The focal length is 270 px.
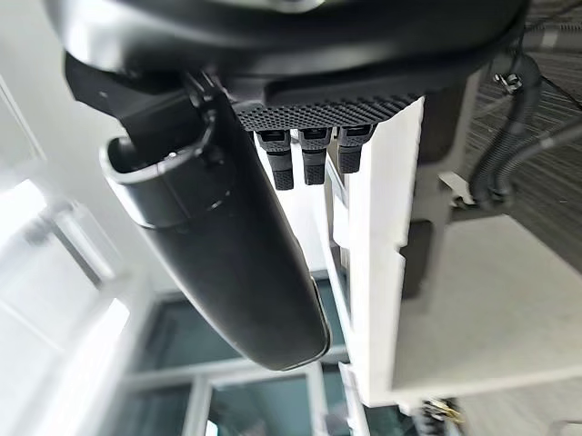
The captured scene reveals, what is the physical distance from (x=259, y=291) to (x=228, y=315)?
1.2 cm

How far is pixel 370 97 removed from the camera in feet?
0.180

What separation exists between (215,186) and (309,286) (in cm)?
3.9

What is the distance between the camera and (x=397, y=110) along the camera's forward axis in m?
0.074

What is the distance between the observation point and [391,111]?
7.5 centimetres

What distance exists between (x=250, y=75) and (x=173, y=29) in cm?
1.3

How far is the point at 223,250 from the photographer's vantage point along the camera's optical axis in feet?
0.204

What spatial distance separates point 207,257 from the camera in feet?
0.207

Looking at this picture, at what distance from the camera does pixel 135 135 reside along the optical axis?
0.168 feet

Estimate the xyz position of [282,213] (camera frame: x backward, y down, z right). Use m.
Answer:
(-0.069, -0.003, -0.002)

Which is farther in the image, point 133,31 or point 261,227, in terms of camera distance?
point 261,227

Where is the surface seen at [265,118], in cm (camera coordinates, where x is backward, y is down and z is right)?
(-8.1, -3.2, -0.8)

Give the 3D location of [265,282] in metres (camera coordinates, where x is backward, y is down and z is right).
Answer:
(-0.068, 0.014, -0.006)

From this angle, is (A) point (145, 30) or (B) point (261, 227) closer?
(A) point (145, 30)

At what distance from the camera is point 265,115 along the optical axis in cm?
7.9

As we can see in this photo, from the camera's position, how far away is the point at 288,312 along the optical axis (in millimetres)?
74

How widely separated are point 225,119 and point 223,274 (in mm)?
35

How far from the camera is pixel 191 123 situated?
51mm

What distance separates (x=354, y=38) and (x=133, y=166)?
47 mm

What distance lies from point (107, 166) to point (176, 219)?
16 mm
